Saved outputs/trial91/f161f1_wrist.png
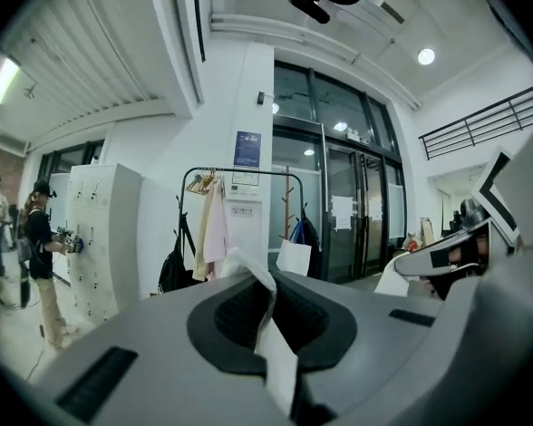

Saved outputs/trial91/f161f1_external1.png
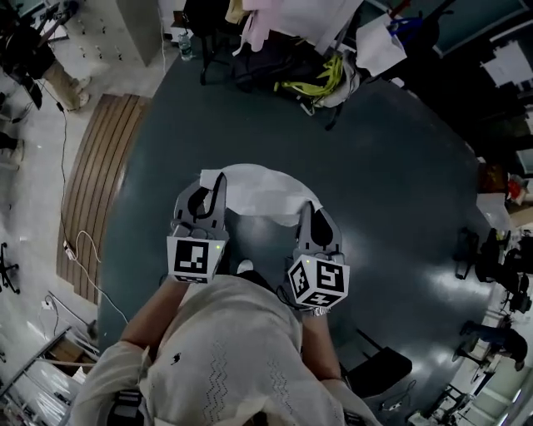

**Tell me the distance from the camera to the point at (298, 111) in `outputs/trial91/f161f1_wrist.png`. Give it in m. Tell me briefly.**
About 2.20 m from the camera.

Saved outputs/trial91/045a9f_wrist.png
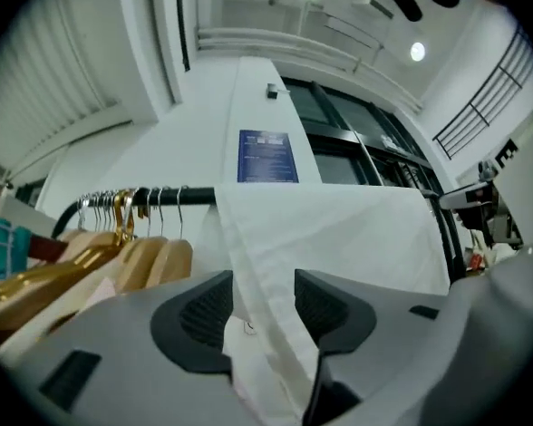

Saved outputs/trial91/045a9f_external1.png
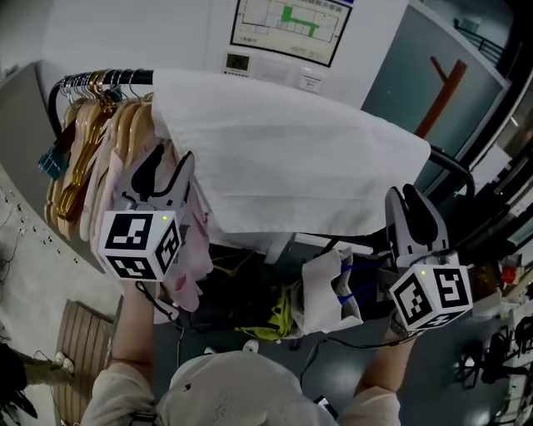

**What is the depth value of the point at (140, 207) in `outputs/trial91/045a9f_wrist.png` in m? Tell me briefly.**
Close to 0.15 m.

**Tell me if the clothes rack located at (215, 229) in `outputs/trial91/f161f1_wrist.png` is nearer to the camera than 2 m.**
Yes

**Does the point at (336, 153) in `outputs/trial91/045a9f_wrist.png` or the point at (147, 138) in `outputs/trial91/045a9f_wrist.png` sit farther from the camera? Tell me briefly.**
It's the point at (336, 153) in `outputs/trial91/045a9f_wrist.png`.

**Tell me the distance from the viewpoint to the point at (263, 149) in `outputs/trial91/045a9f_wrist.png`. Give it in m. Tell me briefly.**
The point at (263, 149) in `outputs/trial91/045a9f_wrist.png` sits about 0.70 m away.

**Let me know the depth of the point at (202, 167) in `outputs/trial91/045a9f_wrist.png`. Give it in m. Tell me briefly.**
The point at (202, 167) in `outputs/trial91/045a9f_wrist.png` sits about 0.62 m away.

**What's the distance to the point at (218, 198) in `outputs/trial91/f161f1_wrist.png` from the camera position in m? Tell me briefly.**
The point at (218, 198) in `outputs/trial91/f161f1_wrist.png` sits about 0.92 m away.

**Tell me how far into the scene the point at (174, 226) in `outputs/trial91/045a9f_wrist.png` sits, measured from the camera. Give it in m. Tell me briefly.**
The point at (174, 226) in `outputs/trial91/045a9f_wrist.png` sits about 0.50 m away.

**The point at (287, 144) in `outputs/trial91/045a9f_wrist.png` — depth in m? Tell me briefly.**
Depth: 0.75 m.

